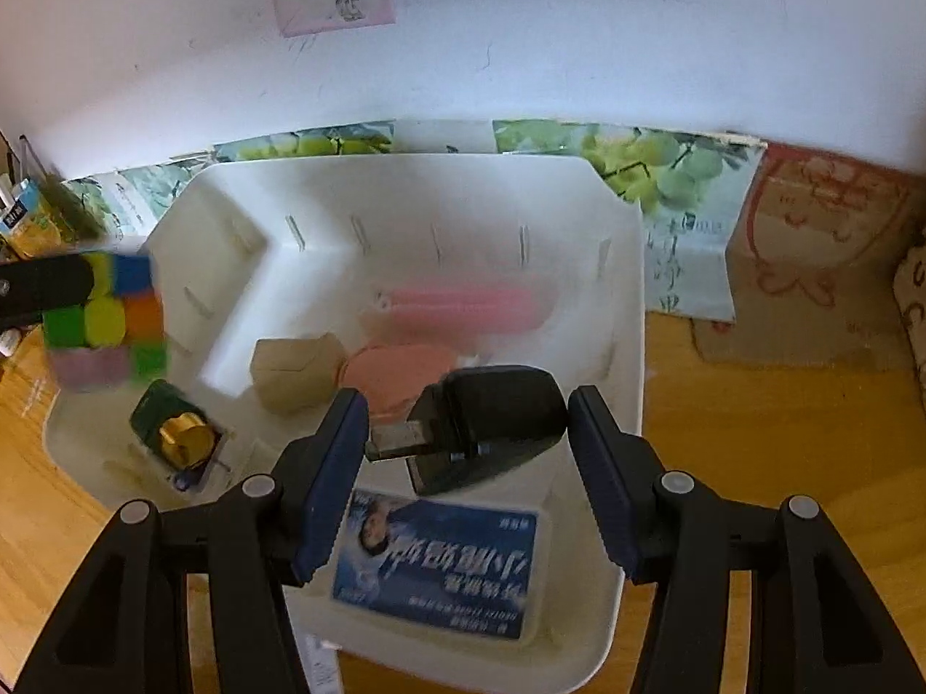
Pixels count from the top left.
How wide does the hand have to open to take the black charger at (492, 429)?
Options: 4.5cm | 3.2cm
4.5cm
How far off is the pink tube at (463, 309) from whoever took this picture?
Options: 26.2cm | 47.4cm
26.2cm
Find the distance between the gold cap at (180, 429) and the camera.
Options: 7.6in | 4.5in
7.6in
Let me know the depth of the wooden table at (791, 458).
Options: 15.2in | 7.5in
7.5in
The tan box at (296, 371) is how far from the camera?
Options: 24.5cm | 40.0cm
24.5cm
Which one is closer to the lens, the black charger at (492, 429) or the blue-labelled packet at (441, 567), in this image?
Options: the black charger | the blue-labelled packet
the black charger
